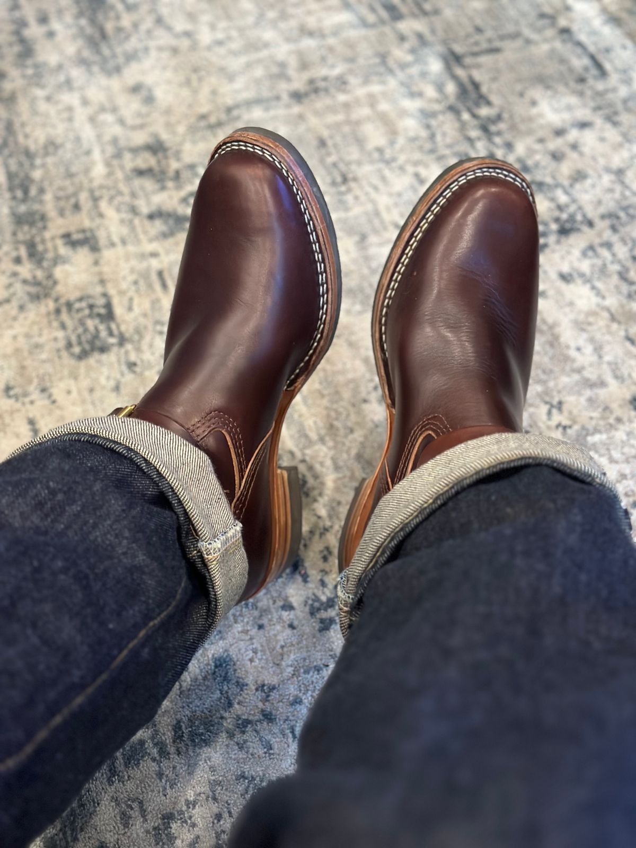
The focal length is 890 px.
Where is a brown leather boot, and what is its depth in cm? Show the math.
Pixel: (250, 330)
Opposite edges: (244, 595), (261, 131)
Span in pixels = sqrt((261 - 244)^2 + (595 - 131)^2) = 464 px
Physical span ≈ 31.3 cm
Depth = focal length * physical span / span in pixels = 890 * 31.3 / 464 = 60.0 cm
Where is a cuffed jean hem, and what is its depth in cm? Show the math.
Pixel: (185, 490)
Opposite edges: (105, 415), (246, 582)
Span in pixels = sqrt((246 - 105)^2 + (582 - 415)^2) = 219 px
Physical span ≈ 11.2 cm
Depth = focal length * physical span / span in pixels = 890 * 11.2 / 219 = 45.5 cm
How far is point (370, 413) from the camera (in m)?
0.642
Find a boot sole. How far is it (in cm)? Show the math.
Pixel: (330, 258)
Opposite edges: (263, 588), (297, 150)
Span in pixels = sqrt((297 - 263)^2 + (588 - 150)^2) = 439 px
Physical span ≈ 29.8 cm
Depth = focal length * physical span / span in pixels = 890 * 29.8 / 439 = 60.4 cm
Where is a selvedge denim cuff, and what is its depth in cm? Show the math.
Pixel: (447, 487)
Opposite edges: (340, 576), (562, 441)
Span in pixels = sqrt((562 - 340)^2 + (576 - 441)^2) = 260 px
Physical span ≈ 12.7 cm
Depth = focal length * physical span / span in pixels = 890 * 12.7 / 260 = 43.5 cm
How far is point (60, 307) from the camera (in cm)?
67.7
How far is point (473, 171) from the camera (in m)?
0.607
